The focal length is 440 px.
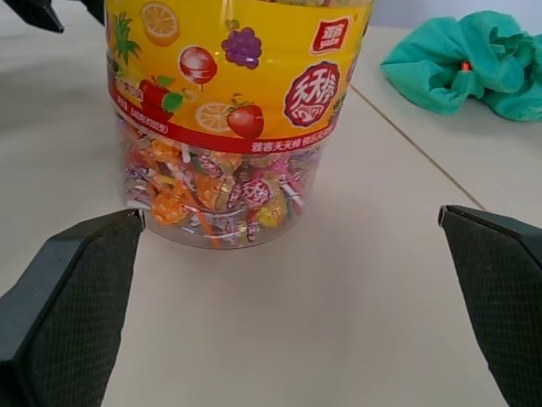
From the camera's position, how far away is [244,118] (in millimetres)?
216

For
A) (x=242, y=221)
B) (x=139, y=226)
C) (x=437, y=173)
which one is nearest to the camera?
(x=139, y=226)

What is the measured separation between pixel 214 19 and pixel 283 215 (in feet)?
0.454

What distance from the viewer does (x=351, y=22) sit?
20.5 centimetres

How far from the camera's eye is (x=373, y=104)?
0.507 m

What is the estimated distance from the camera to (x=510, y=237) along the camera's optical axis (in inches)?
2.98

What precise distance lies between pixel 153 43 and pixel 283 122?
2.87 inches

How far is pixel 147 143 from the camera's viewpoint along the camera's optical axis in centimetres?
24.2

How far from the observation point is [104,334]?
3.04 inches

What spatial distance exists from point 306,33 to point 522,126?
456 millimetres

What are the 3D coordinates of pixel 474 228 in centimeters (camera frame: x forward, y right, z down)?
(8.9, 4.2, 0.5)

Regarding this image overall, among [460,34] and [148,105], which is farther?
[460,34]

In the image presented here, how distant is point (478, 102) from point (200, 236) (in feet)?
1.521

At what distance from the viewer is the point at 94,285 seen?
0.074 meters

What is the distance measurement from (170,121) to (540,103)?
0.521m

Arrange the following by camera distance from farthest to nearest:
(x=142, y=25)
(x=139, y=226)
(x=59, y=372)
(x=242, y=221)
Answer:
(x=242, y=221) > (x=142, y=25) > (x=139, y=226) > (x=59, y=372)

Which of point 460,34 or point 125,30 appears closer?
point 125,30

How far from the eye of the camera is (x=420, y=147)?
0.441 meters

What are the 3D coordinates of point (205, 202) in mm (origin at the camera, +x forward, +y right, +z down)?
(259, -39, -1)

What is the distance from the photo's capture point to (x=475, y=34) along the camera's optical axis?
0.526 m

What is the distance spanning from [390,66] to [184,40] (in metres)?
0.417

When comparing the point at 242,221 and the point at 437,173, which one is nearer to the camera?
the point at 242,221

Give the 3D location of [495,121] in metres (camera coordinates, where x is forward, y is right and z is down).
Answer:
(0.531, 0.278, -0.101)
